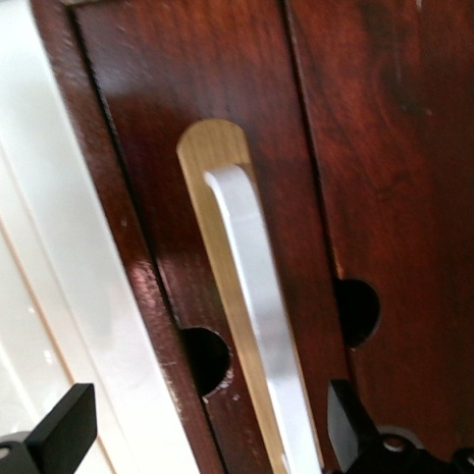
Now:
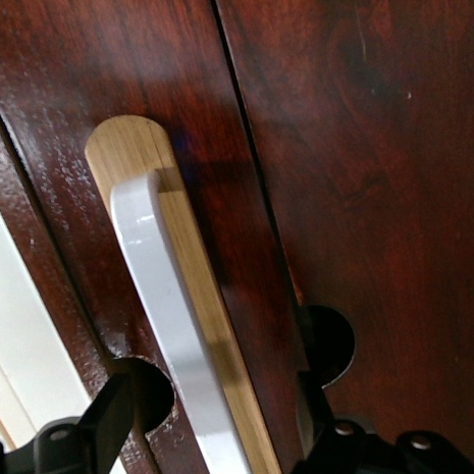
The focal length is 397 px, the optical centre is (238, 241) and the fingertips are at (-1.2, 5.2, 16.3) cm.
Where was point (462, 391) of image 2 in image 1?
[458, 350]
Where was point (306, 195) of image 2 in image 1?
[350, 188]
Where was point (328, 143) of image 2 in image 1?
[369, 147]
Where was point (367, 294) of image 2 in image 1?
[391, 270]
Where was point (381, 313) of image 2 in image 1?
[401, 286]
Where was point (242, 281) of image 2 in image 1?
[293, 260]
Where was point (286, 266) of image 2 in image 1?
[331, 247]
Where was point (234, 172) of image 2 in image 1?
[294, 169]
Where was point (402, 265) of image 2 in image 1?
[418, 247]
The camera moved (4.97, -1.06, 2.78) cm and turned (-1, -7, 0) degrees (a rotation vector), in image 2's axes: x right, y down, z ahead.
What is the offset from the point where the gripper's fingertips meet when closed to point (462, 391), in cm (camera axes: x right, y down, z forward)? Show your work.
Same point in image 1: (458, 350)
Lens distortion: small
Without the rotation = (458, 350) rotated by (1, 7, 0) degrees = (525, 351)
Shift in x = 525 − 462 = 63 px
Pixels from centre = 525 − 238 = 287 px
Depth = (focal length × move right − pixels from centre × move ahead) ÷ shift = (397 × 4.97 − 287 × 2.78) ÷ 63 = (1973.09 − 797.86) ÷ 63 = 1175.23 ÷ 63 = 18.7 cm
Right of the camera = (x − centre x) × depth ÷ focal length = (462 − 238) × 18.7 ÷ 397 = 10.6 cm
Down from the camera = (y − centre y) × depth ÷ focal length = (391 − 241) × 18.7 ÷ 397 = 7.1 cm
Offset = (right, down, depth) − fingertips = (10.6, 7.1, 18.7) − (-1.2, 5.2, 16.3) = (11.8, 1.9, 2.4) cm
Between the fingers? no
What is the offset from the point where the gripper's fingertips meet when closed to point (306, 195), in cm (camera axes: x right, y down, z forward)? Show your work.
Same point in image 1: (350, 188)
Lens distortion: small
Without the rotation = (350, 188) rotated by (1, 7, 0) degrees = (405, 178)
Shift in x = 405 − 306 = 99 px
Pixels from centre = 405 − 238 = 167 px
Depth = (focal length × move right − pixels from centre × move ahead) ÷ shift = (397 × 4.97 − 167 × 2.78) ÷ 99 = (1973.09 − 464.26) ÷ 99 = 1508.83 ÷ 99 = 15.2 cm
Right of the camera = (x − centre x) × depth ÷ focal length = (306 − 238) × 15.2 ÷ 397 = 2.6 cm
Down from the camera = (y − centre y) × depth ÷ focal length = (195 − 241) × 15.2 ÷ 397 = -1.8 cm
Offset = (right, down, depth) − fingertips = (2.6, -1.8, 15.2) − (-1.2, 5.2, 16.3) = (3.8, -7.0, -1.1) cm
Between the fingers? no
